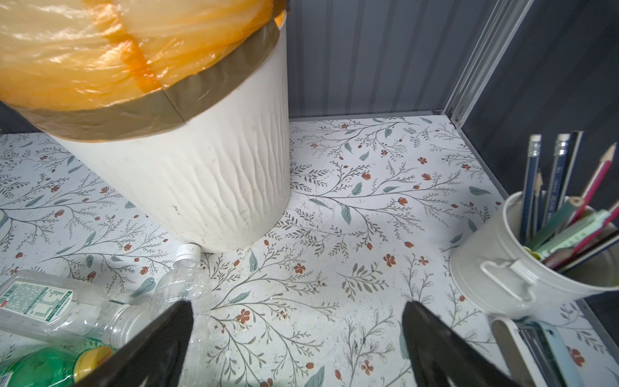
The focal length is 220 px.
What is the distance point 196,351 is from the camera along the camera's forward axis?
0.770 feet

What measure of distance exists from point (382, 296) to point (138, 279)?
1.108 ft

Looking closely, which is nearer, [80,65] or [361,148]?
[80,65]

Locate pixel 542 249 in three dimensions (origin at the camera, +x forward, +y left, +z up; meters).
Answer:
(0.220, -0.248, -0.058)

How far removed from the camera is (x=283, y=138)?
26.6 centimetres

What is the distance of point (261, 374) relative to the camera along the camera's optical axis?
0.239 m

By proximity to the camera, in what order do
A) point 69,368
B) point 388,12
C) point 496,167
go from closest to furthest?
point 69,368 < point 388,12 < point 496,167

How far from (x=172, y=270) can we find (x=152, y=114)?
0.604 feet

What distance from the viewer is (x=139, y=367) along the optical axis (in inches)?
2.53

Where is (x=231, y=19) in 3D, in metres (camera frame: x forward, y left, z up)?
(0.133, 0.041, 0.097)

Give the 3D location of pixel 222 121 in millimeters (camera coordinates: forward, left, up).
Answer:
(173, 60, 50)

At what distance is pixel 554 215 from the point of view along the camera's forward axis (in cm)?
21.5

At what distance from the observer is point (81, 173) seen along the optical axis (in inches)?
17.71

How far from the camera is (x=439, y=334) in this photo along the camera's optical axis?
0.236 feet

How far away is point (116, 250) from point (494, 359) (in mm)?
515

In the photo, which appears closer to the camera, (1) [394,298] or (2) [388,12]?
(1) [394,298]

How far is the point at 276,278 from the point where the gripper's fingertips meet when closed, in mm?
218

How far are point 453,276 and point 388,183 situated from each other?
16.3cm

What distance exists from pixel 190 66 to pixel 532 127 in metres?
0.510

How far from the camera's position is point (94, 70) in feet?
0.374

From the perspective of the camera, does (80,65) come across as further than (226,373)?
No

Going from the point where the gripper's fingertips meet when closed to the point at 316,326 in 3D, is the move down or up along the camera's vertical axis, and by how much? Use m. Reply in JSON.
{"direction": "down", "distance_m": 0.106}

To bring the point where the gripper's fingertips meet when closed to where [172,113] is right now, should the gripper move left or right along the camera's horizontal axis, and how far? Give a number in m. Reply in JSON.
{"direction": "left", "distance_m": 0.083}

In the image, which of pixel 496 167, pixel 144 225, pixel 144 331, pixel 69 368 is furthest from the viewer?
pixel 496 167

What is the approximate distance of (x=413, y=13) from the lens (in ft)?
1.302

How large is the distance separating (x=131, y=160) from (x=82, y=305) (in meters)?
0.196

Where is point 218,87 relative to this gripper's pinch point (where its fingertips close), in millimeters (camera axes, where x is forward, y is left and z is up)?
(58, 55, 117)
